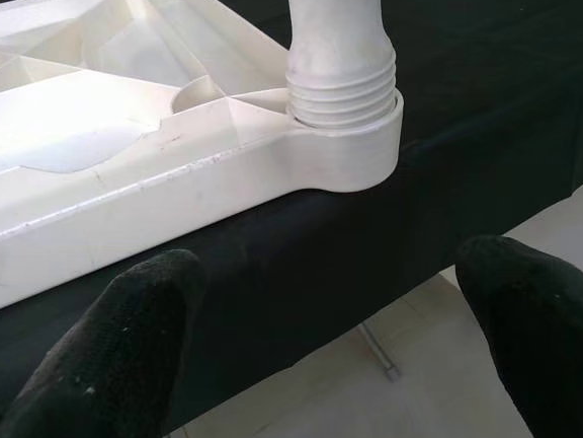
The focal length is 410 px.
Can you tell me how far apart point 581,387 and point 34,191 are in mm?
207

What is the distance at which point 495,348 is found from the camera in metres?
0.08

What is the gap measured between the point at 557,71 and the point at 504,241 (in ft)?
0.87

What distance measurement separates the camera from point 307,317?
254 mm

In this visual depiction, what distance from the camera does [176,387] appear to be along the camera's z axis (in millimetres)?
79

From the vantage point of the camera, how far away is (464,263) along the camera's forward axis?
0.315ft

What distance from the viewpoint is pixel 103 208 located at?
0.625 ft

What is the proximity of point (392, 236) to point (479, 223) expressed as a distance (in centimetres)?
7.4

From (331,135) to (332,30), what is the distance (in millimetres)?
49

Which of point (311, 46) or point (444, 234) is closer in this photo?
point (311, 46)

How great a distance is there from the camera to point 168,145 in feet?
0.64

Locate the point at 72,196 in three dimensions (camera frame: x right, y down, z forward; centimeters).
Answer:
(-9.9, -1.0, 19.0)

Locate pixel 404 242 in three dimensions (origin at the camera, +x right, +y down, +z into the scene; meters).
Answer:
(0.070, 0.015, 0.254)

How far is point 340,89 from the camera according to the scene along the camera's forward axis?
0.19 m

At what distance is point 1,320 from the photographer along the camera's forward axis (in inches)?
7.65

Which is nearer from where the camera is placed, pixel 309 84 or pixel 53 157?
pixel 309 84

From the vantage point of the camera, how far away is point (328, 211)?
0.731 ft

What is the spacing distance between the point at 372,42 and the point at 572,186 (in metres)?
0.22

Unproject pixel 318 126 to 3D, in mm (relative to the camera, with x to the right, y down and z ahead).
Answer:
(13, -46, 204)

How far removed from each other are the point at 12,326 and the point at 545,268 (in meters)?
0.21
